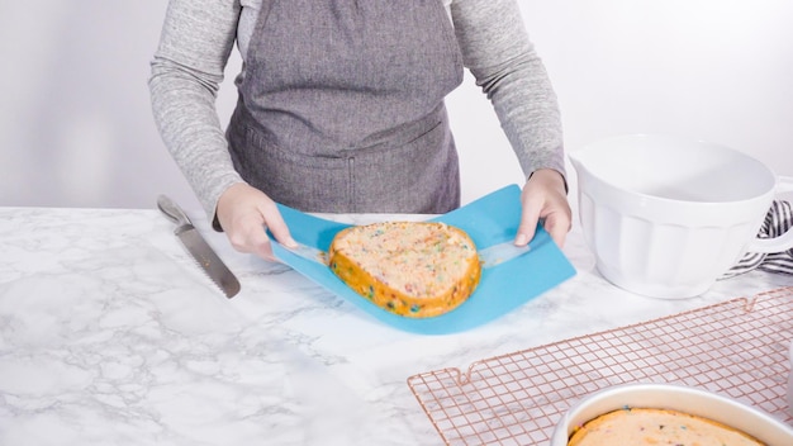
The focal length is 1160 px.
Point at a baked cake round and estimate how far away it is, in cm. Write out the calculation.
Pixel: (407, 265)
Edge pixels: (328, 254), (480, 275)
Size in the image = √((480 - 328)² + (275 - 254)²) = 153 px
True size ≈ 21.3 cm
Depth = focal length × true size / size in the image = 1160 × 21.3 / 153 = 161.5 cm
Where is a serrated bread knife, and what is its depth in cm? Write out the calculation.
Pixel: (199, 247)
Edge pixels: (160, 195), (234, 294)
Size in the image = √((234 - 160)² + (294 - 195)²) = 124 px
True size ≈ 18.1 cm
Depth = focal length × true size / size in the image = 1160 × 18.1 / 124 = 169.3 cm
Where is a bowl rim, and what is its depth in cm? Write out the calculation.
Pixel: (663, 199)
Edge pixels: (566, 156), (777, 184)
Size in the image = √((777 - 566)² + (184 - 156)²) = 213 px
True size ≈ 28.6 cm
Depth = focal length × true size / size in the image = 1160 × 28.6 / 213 = 155.8 cm
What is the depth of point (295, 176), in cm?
201.1
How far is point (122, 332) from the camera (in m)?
1.521
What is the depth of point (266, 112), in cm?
197.0
